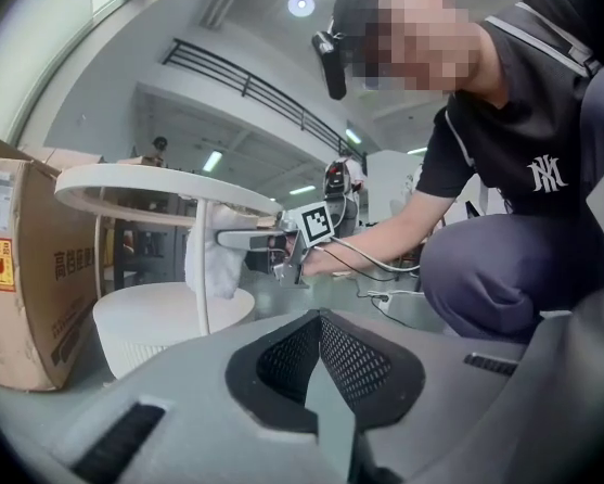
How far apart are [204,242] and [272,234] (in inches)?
3.93

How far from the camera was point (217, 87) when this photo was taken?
6.244 ft

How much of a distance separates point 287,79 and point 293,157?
2196 mm

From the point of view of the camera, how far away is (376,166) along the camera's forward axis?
214.83 inches

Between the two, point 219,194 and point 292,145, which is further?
point 292,145

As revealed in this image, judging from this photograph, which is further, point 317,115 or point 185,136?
point 317,115

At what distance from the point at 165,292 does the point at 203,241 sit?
1.494ft

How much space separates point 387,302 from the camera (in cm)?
93.5

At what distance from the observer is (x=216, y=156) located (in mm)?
3596

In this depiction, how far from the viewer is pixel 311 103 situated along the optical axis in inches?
148.73

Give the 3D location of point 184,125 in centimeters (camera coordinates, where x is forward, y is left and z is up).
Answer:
(263.6, 262.7, 248.6)

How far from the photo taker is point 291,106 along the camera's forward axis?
329.0cm

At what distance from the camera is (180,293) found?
471 mm

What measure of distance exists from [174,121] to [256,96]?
1876mm

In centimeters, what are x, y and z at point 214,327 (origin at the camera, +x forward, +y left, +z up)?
(30.9, 18.7, -18.3)

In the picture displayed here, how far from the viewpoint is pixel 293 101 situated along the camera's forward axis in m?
3.275

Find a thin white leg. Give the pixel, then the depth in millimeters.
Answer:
[201, 278], 186 millimeters

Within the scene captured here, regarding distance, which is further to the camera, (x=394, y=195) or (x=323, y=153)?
(x=394, y=195)

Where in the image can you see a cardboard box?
(4, 267)
